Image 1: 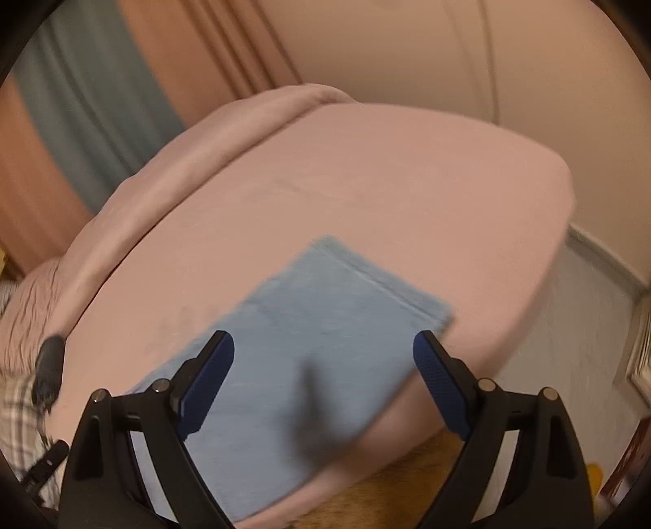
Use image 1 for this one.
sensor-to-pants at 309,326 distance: 20.8 centimeters.
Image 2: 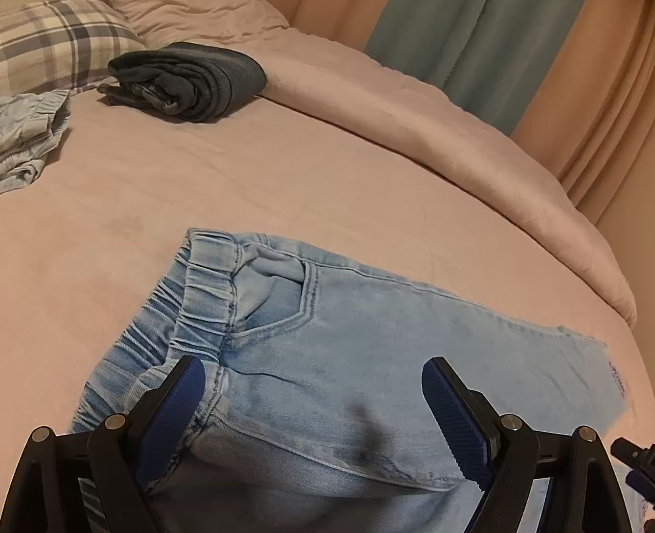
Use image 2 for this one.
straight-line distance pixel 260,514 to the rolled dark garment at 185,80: 45.5 centimeters.
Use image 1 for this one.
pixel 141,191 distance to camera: 64.4 centimeters.
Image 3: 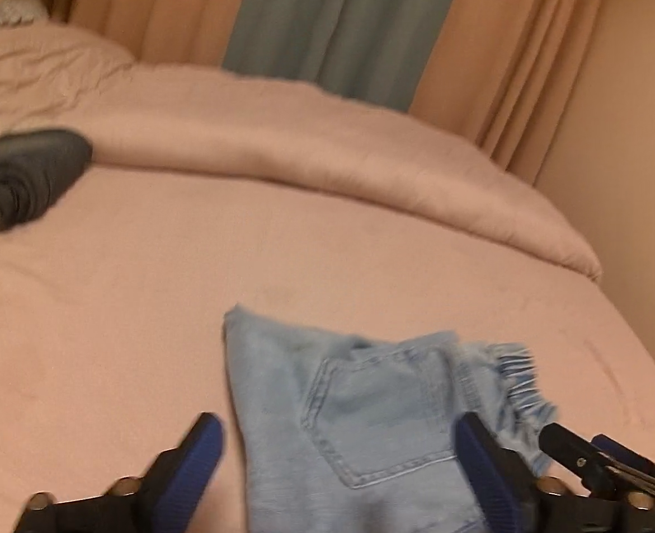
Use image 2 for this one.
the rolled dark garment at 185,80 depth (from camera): 32.0 centimeters.
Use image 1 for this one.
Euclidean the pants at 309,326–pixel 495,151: 33.4 centimeters.
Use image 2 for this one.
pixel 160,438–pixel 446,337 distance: 21.5 centimeters.
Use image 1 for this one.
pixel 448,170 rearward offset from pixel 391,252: 4.3 centimeters.
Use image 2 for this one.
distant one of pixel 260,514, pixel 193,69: Pixel 193,69.
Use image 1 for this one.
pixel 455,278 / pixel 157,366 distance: 34.8 centimeters.
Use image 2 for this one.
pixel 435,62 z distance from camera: 104.9 centimeters.
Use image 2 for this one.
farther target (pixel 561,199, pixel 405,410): Pixel 561,199.
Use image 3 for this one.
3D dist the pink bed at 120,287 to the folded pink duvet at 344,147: 50.0 centimeters.
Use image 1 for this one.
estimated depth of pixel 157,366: 24.9 centimeters.
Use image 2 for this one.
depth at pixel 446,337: 22.7 centimeters.
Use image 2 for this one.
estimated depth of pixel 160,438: 6.6 centimeters.
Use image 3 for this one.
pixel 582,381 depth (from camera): 38.9 centimeters.
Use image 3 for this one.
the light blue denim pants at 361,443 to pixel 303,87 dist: 119.3 centimeters.
